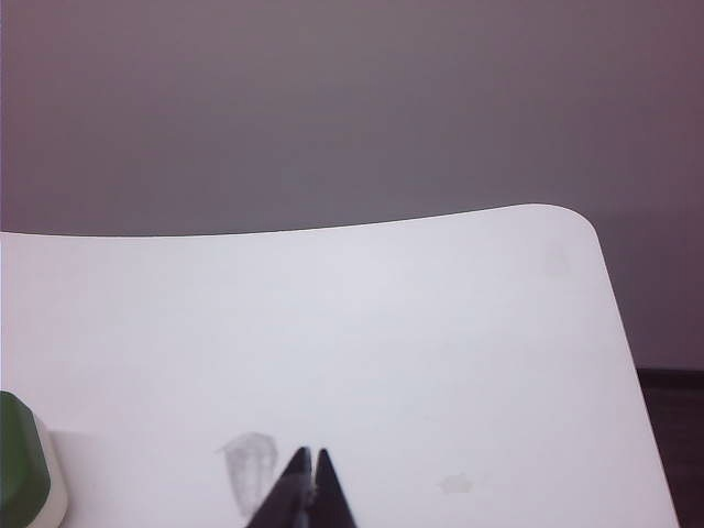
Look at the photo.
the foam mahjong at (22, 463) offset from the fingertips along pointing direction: 0.115 meters.
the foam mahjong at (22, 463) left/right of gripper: Left.
